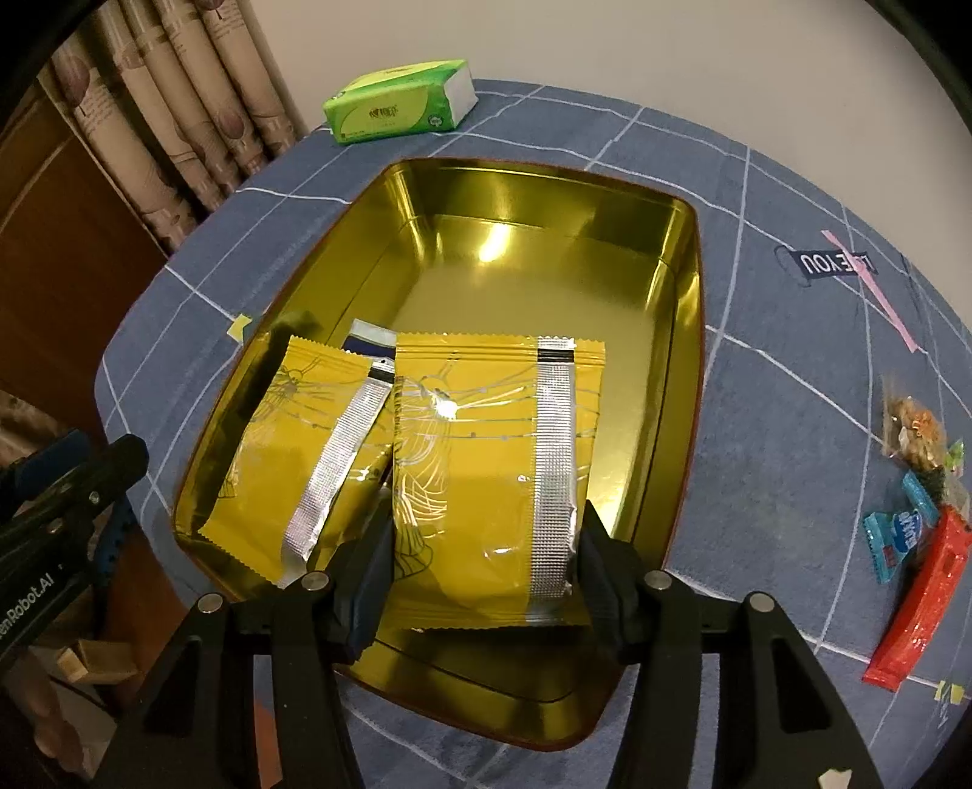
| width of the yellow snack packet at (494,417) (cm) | 5.8 |
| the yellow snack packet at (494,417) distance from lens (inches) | 4.6 |
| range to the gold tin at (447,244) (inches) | 8.4 |
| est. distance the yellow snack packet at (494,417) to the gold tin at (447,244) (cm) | 14.4 |
